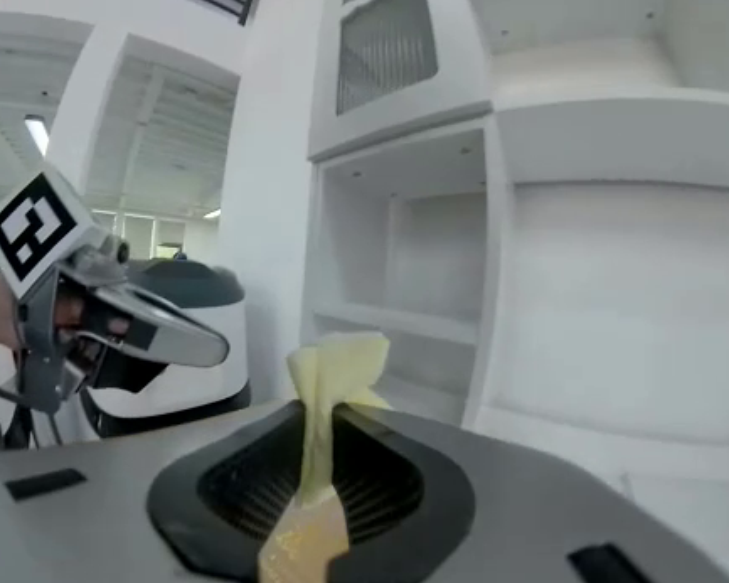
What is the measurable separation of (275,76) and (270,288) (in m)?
1.07

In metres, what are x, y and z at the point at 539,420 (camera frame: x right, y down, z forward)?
(0.339, 0.242, 0.422)

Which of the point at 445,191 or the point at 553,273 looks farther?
the point at 445,191

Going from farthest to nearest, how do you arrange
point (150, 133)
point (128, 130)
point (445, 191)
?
point (150, 133) > point (128, 130) > point (445, 191)

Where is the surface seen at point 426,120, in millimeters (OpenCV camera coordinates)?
(85, -212, 283)

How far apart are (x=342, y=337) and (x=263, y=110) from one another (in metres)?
1.39

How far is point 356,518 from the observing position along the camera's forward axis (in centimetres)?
8.4

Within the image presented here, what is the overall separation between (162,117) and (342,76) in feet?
9.10

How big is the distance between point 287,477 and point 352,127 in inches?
16.30

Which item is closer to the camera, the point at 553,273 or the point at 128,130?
the point at 553,273

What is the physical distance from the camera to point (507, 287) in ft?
1.07

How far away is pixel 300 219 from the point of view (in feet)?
2.78

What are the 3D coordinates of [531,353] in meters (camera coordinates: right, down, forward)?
(0.316, 0.115, 0.444)

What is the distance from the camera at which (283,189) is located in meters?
0.91

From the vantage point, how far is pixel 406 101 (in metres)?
0.29

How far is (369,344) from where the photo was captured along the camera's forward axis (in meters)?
0.11

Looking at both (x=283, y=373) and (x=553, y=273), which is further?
(x=283, y=373)

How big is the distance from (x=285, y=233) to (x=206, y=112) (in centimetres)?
218.9

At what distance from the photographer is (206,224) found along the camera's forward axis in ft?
15.24

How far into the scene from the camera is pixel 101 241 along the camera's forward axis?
124 millimetres

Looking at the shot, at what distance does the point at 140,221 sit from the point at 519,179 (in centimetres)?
574.0

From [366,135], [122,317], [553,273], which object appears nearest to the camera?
[122,317]

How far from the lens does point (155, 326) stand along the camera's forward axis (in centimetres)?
12.8
